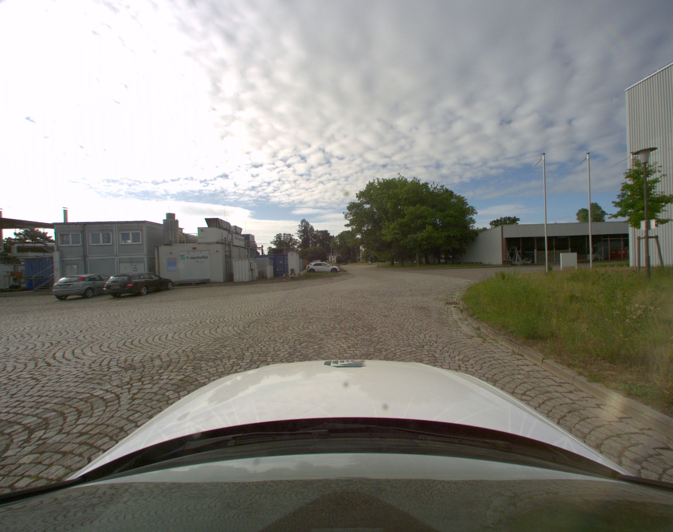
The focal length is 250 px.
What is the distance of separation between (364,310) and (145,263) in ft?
75.5

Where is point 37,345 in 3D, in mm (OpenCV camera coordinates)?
(-5997, 1580, 4978)

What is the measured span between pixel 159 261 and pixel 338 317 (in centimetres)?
2227

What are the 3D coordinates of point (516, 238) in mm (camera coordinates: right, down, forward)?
(29706, -4268, 42573)

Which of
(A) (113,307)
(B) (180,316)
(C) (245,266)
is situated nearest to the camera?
(B) (180,316)

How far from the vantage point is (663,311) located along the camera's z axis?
5776 mm

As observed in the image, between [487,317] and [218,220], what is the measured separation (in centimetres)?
2487

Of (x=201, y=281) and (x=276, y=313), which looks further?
(x=201, y=281)

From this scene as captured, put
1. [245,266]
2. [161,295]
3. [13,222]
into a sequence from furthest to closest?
[13,222] → [245,266] → [161,295]

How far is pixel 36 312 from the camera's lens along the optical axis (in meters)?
11.2

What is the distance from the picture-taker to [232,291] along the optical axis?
677 inches

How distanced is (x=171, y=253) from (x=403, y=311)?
22795mm

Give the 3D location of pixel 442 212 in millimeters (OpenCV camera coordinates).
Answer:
(14655, -7409, 36574)

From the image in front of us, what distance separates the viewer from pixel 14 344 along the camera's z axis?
16.9ft

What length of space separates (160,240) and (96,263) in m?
5.02

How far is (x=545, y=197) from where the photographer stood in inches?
664

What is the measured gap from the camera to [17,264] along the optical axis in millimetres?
26740

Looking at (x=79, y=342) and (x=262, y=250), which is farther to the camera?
(x=262, y=250)

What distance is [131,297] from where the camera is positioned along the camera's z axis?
15.3 meters

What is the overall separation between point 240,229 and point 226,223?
450 cm

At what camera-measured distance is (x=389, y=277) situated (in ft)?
74.2

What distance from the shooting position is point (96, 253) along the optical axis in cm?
2202

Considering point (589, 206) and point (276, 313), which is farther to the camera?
point (589, 206)
